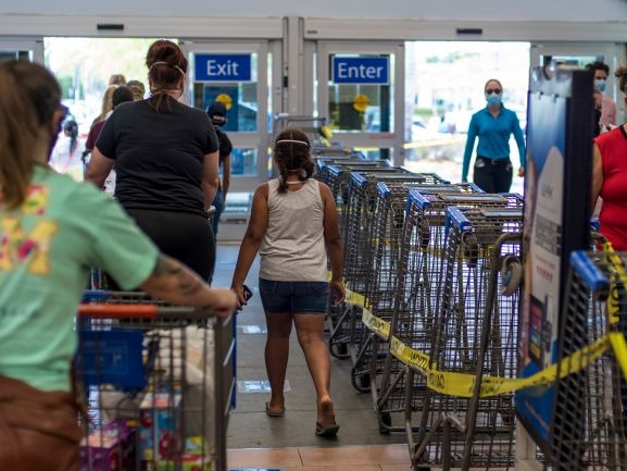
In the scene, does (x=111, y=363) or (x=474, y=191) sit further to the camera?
(x=474, y=191)

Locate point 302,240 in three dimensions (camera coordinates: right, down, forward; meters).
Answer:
(-0.05, 0.03, 5.95)

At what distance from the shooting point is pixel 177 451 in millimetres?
3408

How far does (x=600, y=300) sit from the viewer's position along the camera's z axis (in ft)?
10.4

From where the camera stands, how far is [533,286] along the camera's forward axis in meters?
3.77

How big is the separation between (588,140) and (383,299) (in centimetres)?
336

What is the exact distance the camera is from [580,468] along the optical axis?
10.7 ft

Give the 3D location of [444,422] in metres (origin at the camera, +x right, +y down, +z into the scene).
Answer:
(0.52, 0.73, 4.76)

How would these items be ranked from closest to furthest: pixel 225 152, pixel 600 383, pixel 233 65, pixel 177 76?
pixel 600 383 < pixel 177 76 < pixel 225 152 < pixel 233 65

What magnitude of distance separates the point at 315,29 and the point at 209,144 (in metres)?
8.41

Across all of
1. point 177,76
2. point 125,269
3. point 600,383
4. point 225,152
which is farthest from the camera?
point 225,152

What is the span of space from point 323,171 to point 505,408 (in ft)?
13.3

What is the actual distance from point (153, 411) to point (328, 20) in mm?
10799

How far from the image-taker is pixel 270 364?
623 cm

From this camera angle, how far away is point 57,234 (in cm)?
258

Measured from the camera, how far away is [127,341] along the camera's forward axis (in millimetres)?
3360

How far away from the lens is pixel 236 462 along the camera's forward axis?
5478 millimetres

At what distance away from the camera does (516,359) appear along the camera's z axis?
467cm

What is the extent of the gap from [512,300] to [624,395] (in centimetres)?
60

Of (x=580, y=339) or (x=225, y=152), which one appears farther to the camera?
(x=225, y=152)

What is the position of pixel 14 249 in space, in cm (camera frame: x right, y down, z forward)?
(-62, 3, 256)

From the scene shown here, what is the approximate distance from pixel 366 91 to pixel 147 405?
11.1 metres

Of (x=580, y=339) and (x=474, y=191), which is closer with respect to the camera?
(x=580, y=339)
